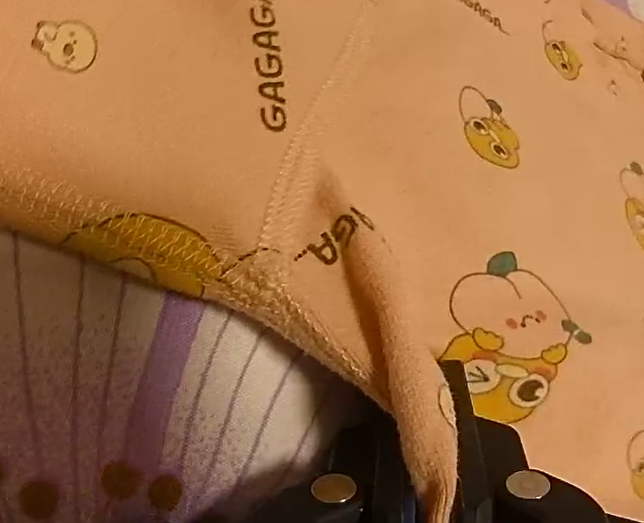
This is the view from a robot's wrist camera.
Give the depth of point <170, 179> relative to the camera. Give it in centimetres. 8.9
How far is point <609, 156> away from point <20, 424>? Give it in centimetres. 19.7
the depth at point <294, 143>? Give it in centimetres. 10.5
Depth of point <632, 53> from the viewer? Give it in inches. 9.4
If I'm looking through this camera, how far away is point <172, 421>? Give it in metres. 0.084
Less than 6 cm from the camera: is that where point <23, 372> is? no
